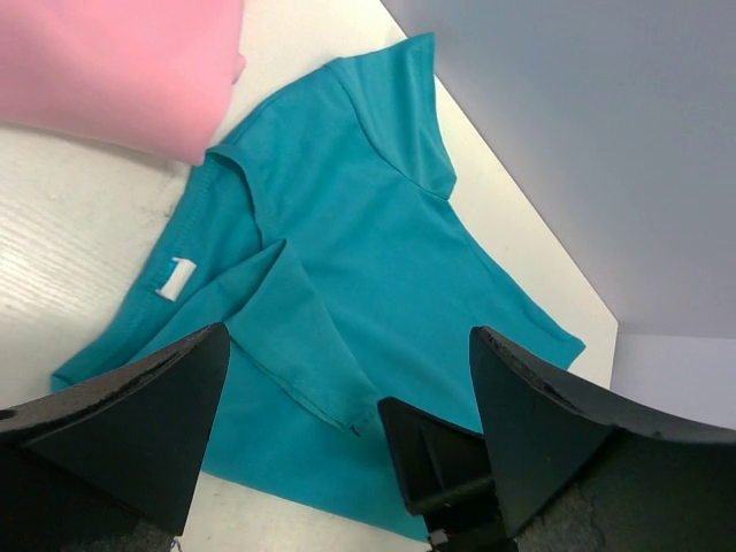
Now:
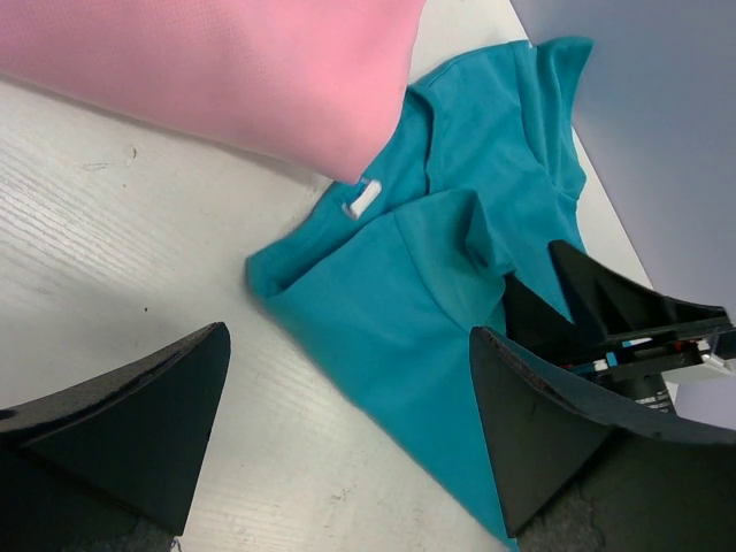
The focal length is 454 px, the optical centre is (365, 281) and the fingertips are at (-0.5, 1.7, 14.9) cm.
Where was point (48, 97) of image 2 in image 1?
out of view
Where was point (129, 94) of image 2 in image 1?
out of view
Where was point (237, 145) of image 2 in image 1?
[67, 132]
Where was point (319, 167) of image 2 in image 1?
[160, 150]
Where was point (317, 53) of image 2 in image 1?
[129, 41]
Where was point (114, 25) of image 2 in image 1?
out of view
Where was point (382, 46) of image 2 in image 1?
[203, 35]
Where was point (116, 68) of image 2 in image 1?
out of view
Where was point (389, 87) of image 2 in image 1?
[216, 71]
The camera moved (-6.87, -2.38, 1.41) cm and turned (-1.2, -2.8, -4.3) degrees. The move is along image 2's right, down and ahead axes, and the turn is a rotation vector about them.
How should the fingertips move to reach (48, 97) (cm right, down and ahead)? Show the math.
Same point in image 1: out of view, so can't triangulate
Depth by eye: about 17.5 cm
Right of the camera: about -12.4 cm
Down from the camera: about -7.2 cm
From the fingertips = (right, down, depth) - fingertips = (-12.4, -7.2, 17.5) - (-0.5, 1.7, 14.9) = (-11.9, -8.9, 2.6) cm
Would the fingertips close on that exact spot? no
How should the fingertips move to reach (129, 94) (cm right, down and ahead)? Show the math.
Same point in image 1: out of view, so can't triangulate
Depth by eye: about 17.5 cm
Right of the camera = (x - centre x) * depth / focal length = (129 - 365) * 17.5 / 454 = -9.1 cm
Down from the camera = (y - centre y) * depth / focal length = (94 - 281) * 17.5 / 454 = -7.2 cm
From the fingertips = (right, down, depth) - fingertips = (-9.1, -7.2, 17.5) - (-0.5, 1.7, 14.9) = (-8.6, -8.9, 2.6) cm
Would the fingertips close on that exact spot? no
